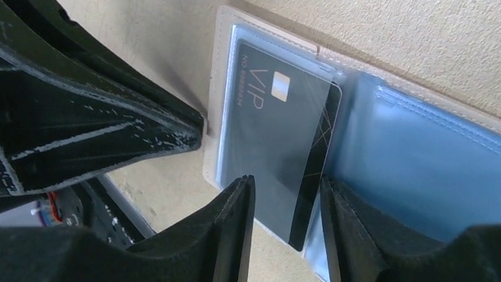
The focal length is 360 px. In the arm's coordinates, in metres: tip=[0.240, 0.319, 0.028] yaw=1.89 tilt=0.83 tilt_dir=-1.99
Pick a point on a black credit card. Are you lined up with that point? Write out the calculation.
Black credit card: at (285, 102)
Where the gripper would land if it went straight down: (296, 166)
Error right in the image ≈ -0.005 m
Error up in the image ≈ 0.028 m
Image right, in the arm's axes = (cos(yaw), sin(yaw)) = (cos(1.89), sin(1.89)) = (-0.314, 0.949)
Image up, in the arm's axes = (-sin(yaw), cos(yaw)) = (-0.949, -0.314)
Move = error right * image right + error up * image up = -0.005 * (-0.314, 0.949) + 0.028 * (-0.949, -0.314) = (-0.025, -0.014) m
New position = tip + move = (0.240, 0.319) + (-0.025, -0.014) = (0.215, 0.305) m
Distance to move = sqrt((-0.025)^2 + (-0.014)^2) = 0.029 m
Lined up (within 0.02 m)? 0.029 >= 0.02, so no
